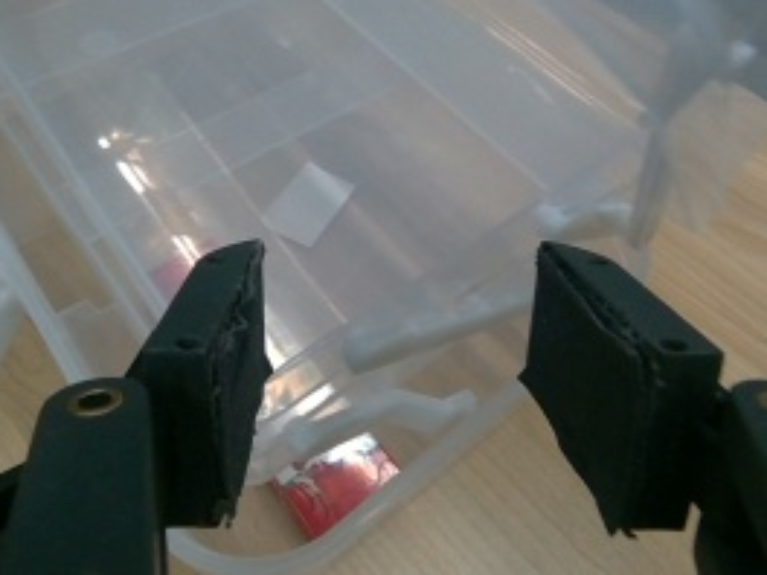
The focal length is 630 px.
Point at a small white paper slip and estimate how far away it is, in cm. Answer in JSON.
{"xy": [312, 198], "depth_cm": 29.8}
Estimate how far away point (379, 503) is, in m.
0.250
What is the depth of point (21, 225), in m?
0.323
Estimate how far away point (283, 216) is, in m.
0.293
